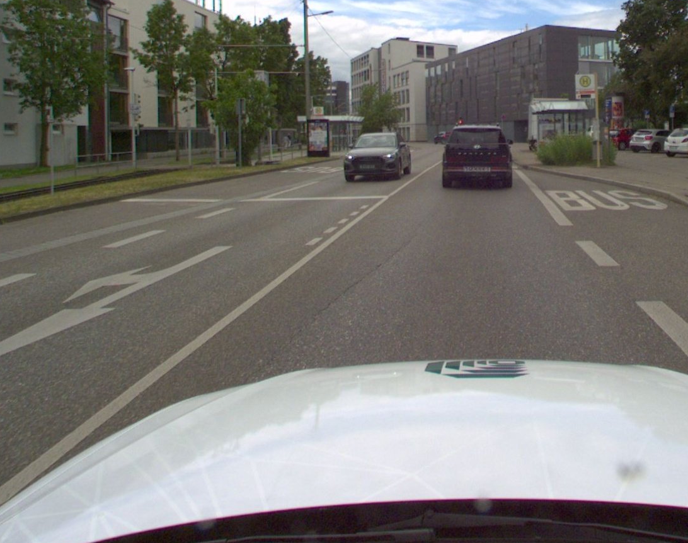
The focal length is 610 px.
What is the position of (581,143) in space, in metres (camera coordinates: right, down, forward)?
(9.44, -4.80, 22.64)

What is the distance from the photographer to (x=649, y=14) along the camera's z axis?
3528cm

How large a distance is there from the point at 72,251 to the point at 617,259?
7230mm

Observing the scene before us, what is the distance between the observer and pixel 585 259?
6.78 m

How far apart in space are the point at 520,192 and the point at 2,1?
3171cm

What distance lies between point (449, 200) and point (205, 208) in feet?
17.6

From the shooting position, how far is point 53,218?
43.1 ft

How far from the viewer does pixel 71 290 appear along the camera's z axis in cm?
710

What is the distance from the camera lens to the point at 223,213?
12852 mm

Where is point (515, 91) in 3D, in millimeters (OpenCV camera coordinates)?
(20852, -21184, 70062)

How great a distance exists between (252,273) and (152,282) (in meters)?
1.01

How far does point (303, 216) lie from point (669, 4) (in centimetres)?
3584

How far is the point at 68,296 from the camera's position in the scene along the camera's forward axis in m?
6.87

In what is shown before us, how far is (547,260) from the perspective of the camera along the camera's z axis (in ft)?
22.5

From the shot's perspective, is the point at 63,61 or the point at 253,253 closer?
the point at 253,253

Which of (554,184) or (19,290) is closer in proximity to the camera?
(19,290)

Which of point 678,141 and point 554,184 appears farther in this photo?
point 678,141

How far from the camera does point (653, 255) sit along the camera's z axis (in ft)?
22.1

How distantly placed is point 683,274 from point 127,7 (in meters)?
48.5

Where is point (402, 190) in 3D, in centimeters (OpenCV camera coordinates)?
(155, -200, 1568)

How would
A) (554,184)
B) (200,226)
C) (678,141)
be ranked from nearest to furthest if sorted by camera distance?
1. (200,226)
2. (554,184)
3. (678,141)

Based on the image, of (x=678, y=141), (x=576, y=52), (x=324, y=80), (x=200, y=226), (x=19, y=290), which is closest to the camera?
(x=19, y=290)

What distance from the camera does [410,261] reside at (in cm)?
724
